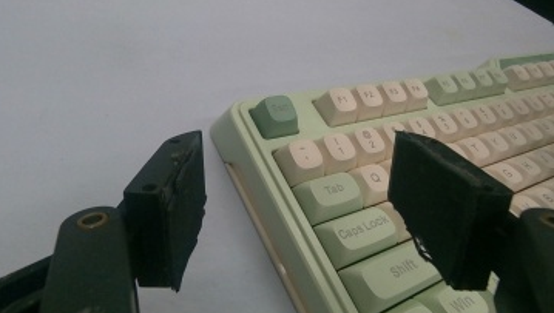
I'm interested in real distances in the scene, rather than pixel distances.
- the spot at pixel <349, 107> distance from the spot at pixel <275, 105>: 4.2cm
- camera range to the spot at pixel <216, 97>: 21.1cm
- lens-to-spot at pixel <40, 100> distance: 17.4cm
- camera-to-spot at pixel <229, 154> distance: 17.0cm
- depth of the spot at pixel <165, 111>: 19.2cm
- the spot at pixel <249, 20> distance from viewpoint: 29.1cm
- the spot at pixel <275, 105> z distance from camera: 15.7cm
